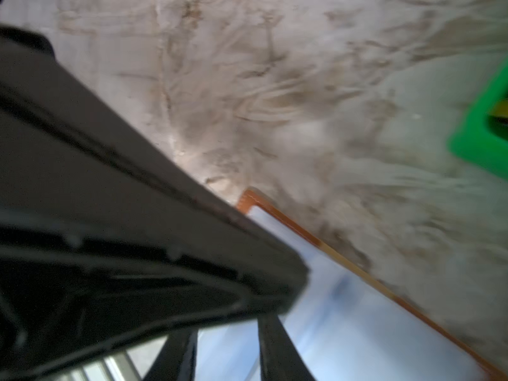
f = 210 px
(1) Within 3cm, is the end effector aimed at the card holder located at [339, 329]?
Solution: no
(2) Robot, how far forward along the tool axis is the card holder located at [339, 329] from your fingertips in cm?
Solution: around 1.6cm
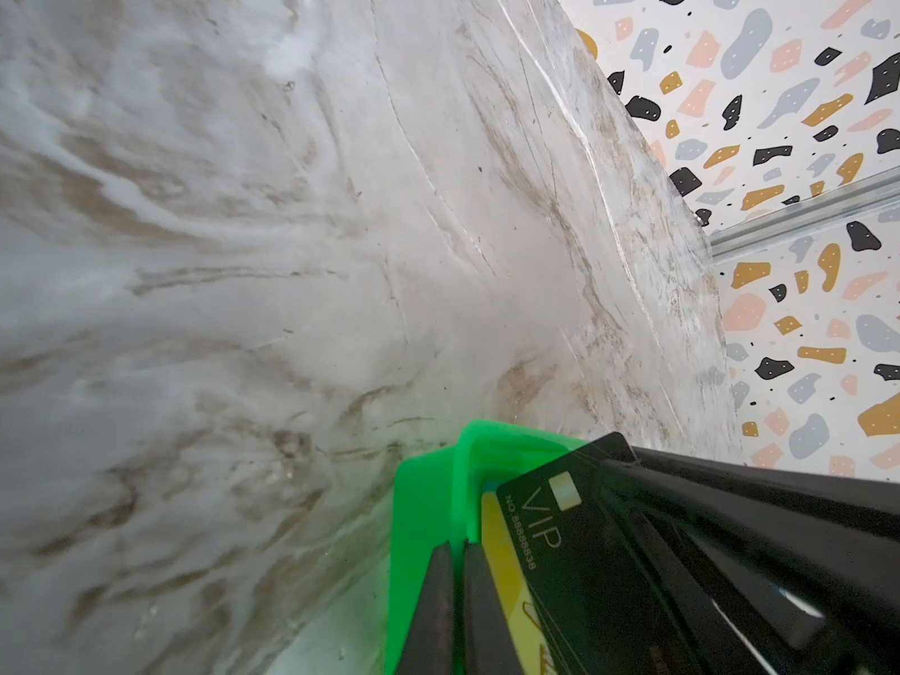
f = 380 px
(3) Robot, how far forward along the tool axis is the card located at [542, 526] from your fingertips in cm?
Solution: around 3.0cm
